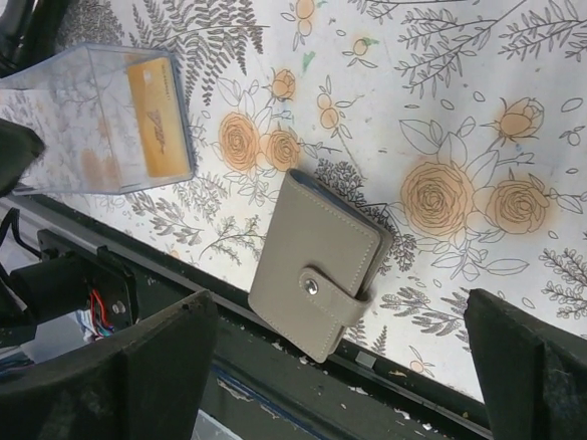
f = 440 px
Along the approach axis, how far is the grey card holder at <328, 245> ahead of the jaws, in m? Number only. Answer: 0.081
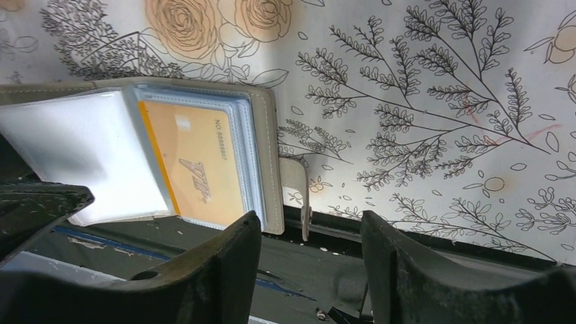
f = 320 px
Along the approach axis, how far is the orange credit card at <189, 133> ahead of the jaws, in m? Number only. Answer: 0.052
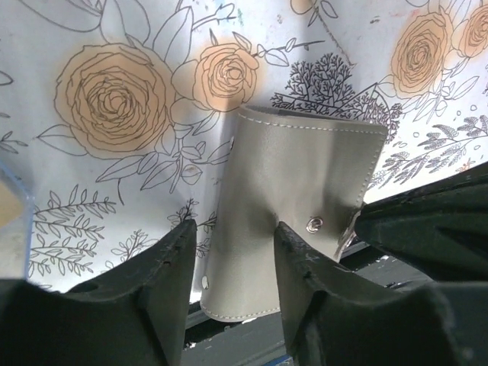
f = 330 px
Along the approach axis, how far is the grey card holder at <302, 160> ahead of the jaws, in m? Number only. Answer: 0.016
